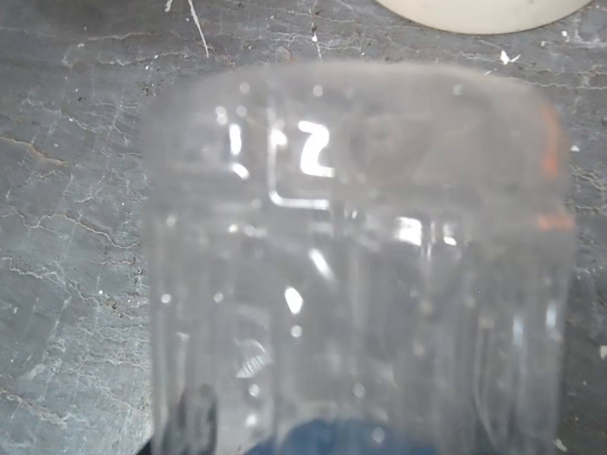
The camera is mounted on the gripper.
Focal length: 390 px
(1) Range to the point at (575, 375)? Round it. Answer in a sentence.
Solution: I'd estimate 19 centimeters.
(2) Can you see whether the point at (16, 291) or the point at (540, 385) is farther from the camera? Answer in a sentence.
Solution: The point at (16, 291) is the farther one.
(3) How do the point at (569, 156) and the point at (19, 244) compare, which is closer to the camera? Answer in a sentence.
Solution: I'd say the point at (569, 156).
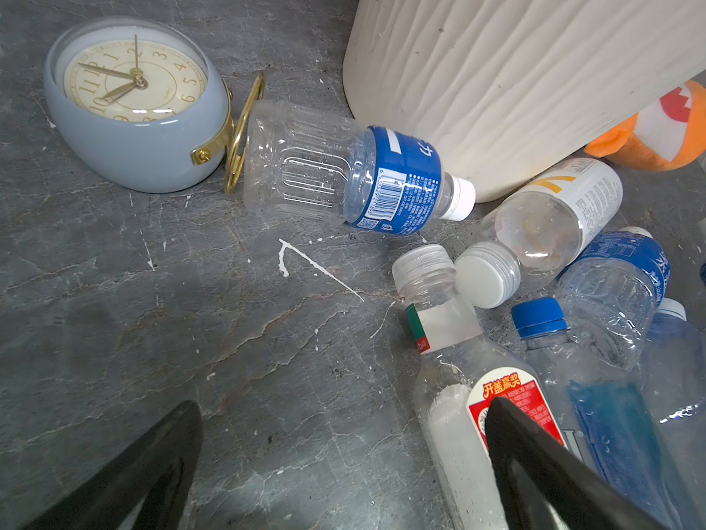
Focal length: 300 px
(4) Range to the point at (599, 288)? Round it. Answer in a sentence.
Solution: I'd estimate 22 centimeters.
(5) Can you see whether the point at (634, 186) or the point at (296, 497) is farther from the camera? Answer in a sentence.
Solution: The point at (634, 186) is the farther one.
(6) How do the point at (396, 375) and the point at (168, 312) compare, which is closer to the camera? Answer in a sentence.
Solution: I'd say the point at (168, 312).
